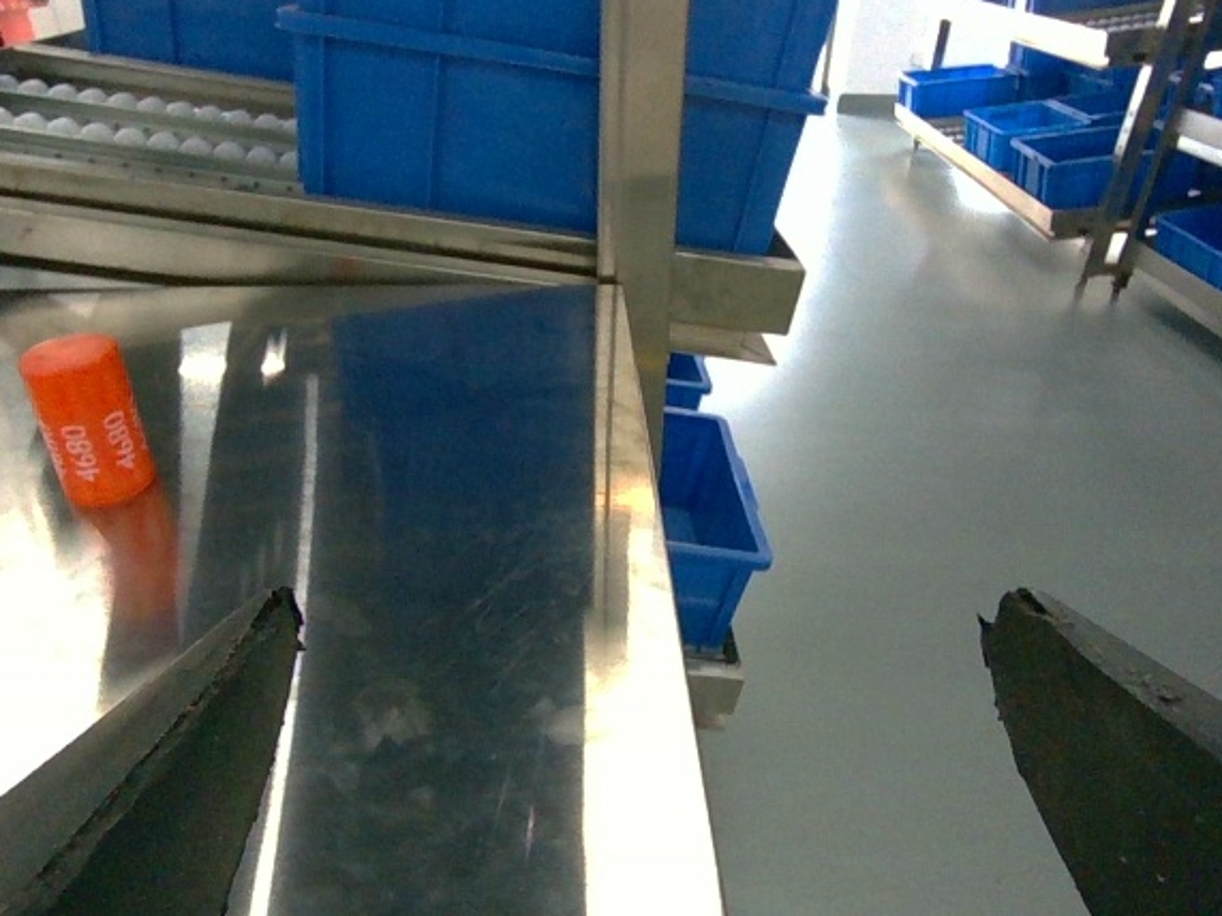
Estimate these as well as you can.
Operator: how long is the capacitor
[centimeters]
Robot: Maybe 9.6cm.
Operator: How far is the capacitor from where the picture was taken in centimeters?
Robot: About 43.8cm from the camera.
